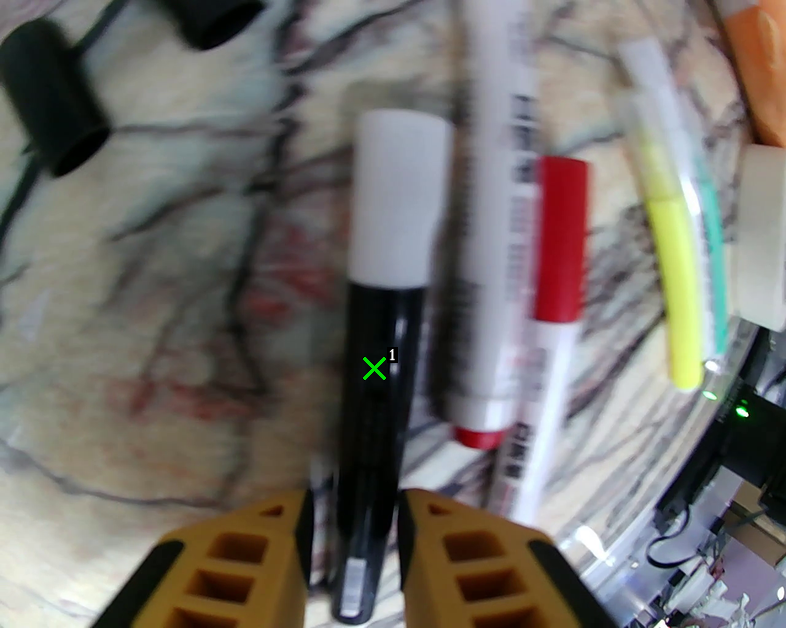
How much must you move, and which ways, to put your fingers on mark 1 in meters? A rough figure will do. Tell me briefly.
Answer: The move is 0.01 metres to the right, 0.04 metres up and 0.00 metres forward.
